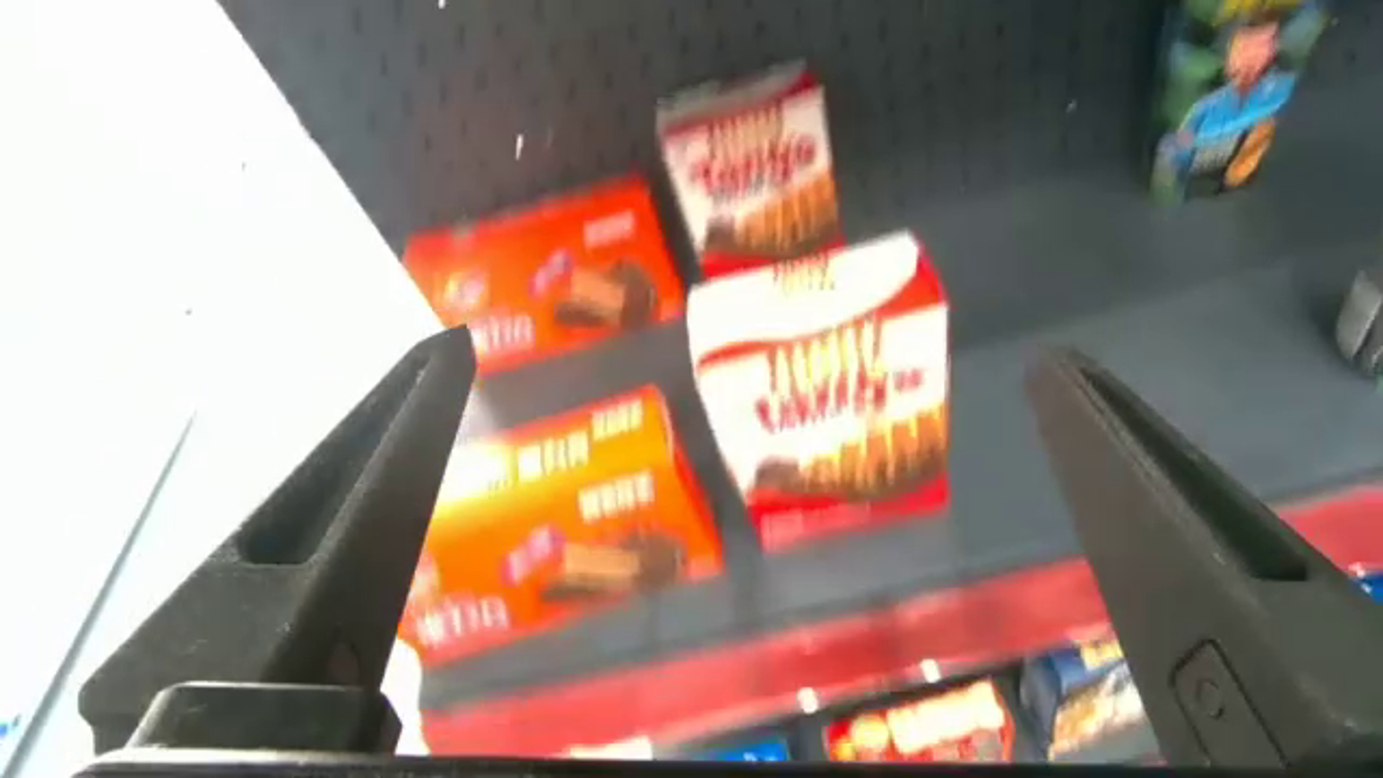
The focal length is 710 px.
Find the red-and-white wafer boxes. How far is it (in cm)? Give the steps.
Position in the image: (820, 400)
Edge pixels: (709, 419), (947, 366)
Span in pixels = √((947 - 709)² + (419 - 366)²) = 244 px
Real span ≈ 10.2 cm
Distance from the camera = focal length · real span / span in pixels = 710 · 10.2 / 244 = 29.7 cm
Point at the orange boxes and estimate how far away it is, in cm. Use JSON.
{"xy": [567, 508], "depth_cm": 31.4}
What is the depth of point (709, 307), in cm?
30.0
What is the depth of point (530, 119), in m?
0.444
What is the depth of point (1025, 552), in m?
0.333
